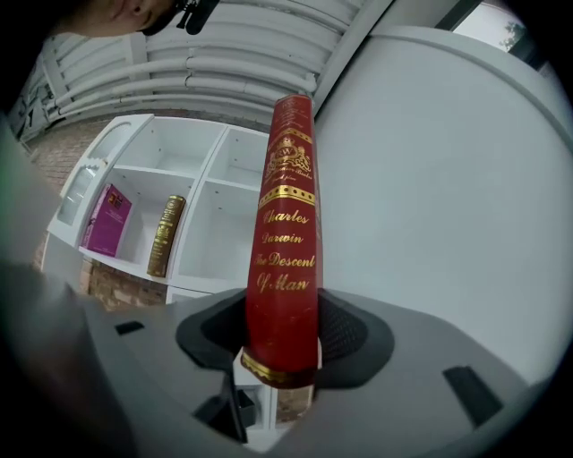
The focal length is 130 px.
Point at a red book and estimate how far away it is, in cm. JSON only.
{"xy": [285, 272], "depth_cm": 7.2}
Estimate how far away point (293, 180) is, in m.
0.092
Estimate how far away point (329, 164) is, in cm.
85.2
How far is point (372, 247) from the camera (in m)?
0.458
